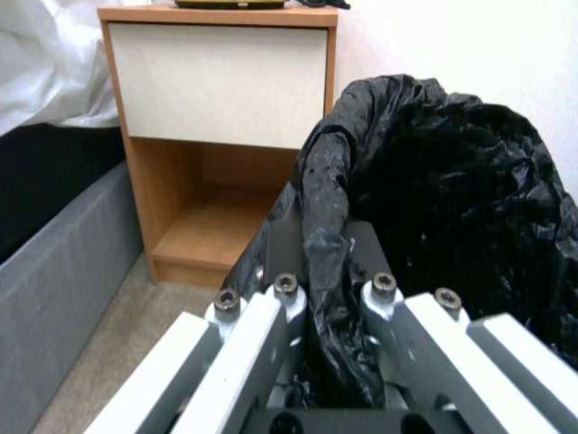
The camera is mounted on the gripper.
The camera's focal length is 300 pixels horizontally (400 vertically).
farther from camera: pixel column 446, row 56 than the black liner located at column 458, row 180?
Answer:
yes
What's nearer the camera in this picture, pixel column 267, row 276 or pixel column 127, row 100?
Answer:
pixel column 267, row 276
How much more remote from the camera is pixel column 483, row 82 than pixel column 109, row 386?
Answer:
22.4 cm
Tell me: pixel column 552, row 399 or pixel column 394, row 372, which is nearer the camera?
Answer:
pixel column 552, row 399
